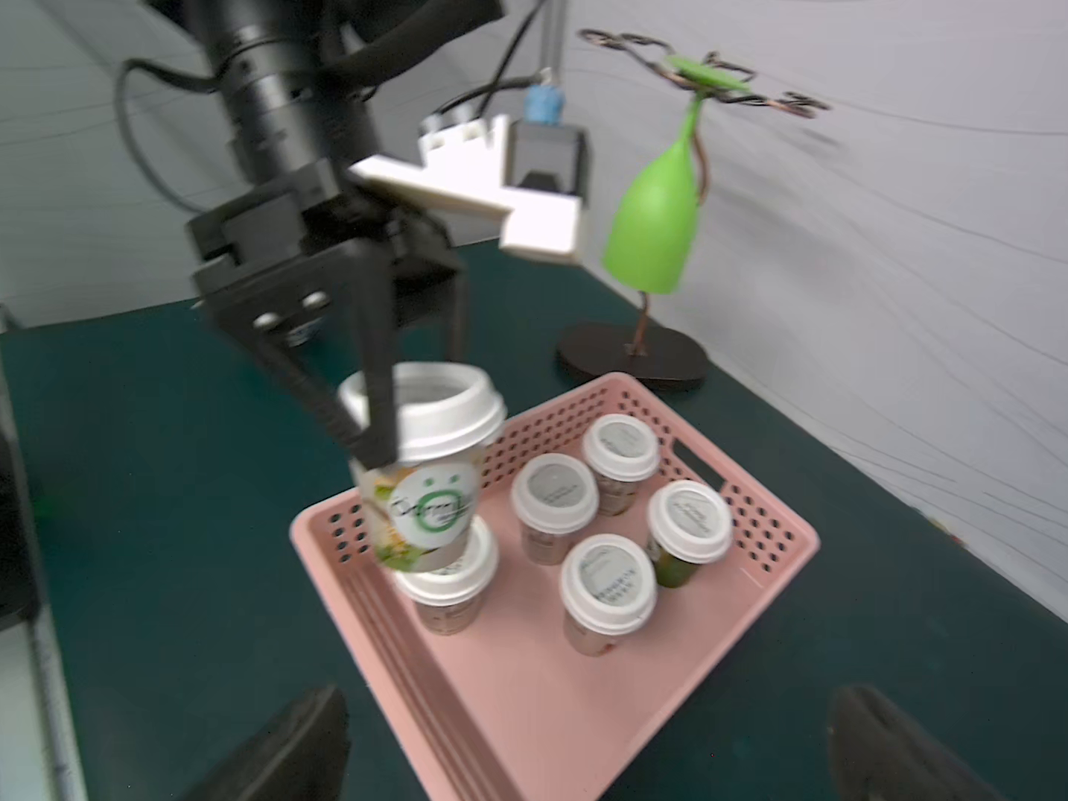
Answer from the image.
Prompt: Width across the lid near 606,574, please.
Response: 7.2 centimetres

